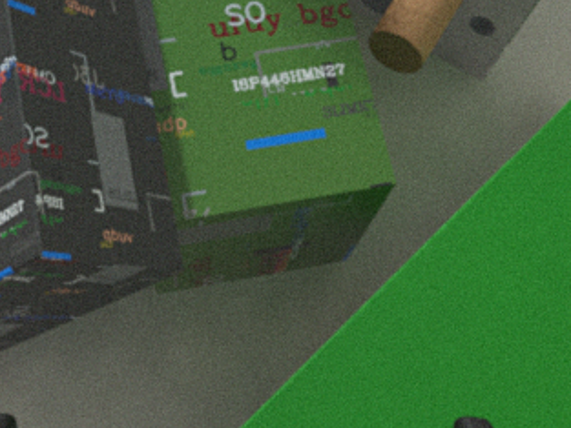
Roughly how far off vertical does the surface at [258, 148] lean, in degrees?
90
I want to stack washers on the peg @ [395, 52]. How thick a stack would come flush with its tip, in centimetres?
3.1
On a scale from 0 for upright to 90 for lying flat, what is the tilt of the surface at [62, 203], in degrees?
44
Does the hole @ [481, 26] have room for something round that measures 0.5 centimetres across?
yes
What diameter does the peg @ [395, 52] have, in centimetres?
1.7
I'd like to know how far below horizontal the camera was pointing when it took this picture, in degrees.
70
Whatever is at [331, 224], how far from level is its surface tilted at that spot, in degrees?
90
